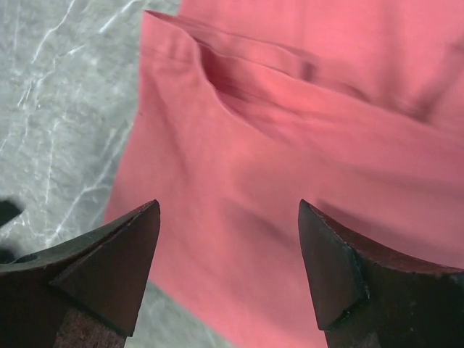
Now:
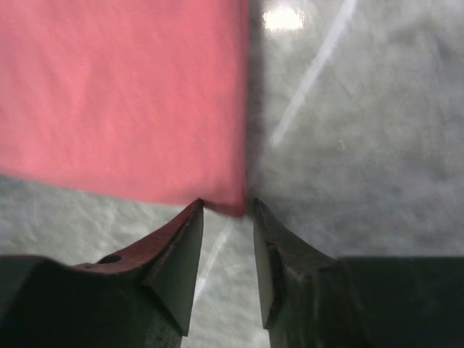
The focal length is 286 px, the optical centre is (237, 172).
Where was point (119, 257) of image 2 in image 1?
on the gripper
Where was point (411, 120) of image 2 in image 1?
out of view
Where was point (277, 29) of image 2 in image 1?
out of view
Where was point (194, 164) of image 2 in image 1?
out of view
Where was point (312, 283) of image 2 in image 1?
on the gripper
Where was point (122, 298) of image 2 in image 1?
on the gripper
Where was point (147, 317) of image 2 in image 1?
on the gripper
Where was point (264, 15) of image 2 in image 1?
out of view
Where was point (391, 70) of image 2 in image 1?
out of view
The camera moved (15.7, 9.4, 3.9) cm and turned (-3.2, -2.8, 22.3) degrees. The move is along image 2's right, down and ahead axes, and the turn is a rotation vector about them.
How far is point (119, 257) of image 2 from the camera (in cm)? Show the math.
Same point in image 1: it moves with the camera, so can't triangulate
Depth by eye: about 7.6 cm
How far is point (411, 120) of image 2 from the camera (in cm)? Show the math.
Same point in image 1: out of view, so can't triangulate
Depth by eye: about 11.0 cm
